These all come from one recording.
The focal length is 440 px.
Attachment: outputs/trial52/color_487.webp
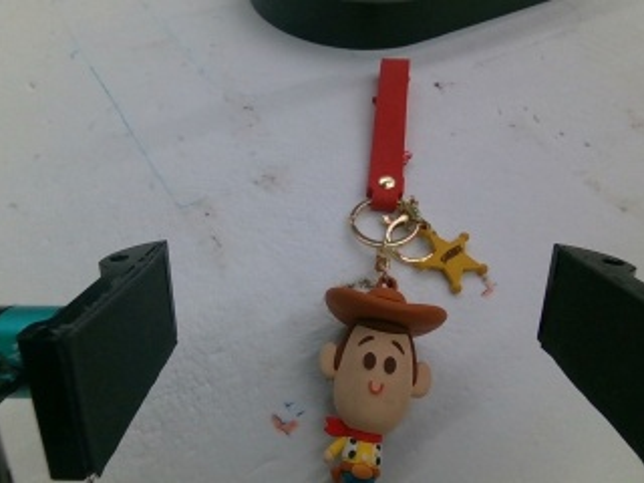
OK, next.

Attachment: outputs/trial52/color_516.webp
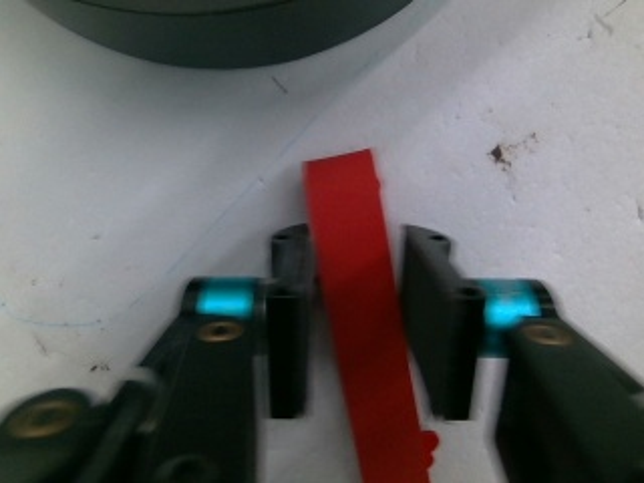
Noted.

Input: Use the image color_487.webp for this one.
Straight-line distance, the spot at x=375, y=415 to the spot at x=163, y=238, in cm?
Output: 11.3 cm
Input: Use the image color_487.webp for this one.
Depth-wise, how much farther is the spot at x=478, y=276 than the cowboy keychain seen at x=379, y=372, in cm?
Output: 4.9 cm
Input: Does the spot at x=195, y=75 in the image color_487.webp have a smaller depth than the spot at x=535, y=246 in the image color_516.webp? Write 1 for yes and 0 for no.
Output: 0
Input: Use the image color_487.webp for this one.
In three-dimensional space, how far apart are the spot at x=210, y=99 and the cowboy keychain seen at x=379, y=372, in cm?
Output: 17.9 cm
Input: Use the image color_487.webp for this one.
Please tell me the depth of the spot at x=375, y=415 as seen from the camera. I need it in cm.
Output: 13.5 cm
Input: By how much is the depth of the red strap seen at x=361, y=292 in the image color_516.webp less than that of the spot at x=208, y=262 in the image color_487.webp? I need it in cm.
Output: 9.1 cm
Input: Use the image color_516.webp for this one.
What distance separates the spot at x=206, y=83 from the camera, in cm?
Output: 10.8 cm
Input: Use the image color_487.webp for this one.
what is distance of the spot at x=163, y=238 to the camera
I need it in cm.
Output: 18.7 cm
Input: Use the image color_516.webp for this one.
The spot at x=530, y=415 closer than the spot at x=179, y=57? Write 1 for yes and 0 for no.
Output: 1
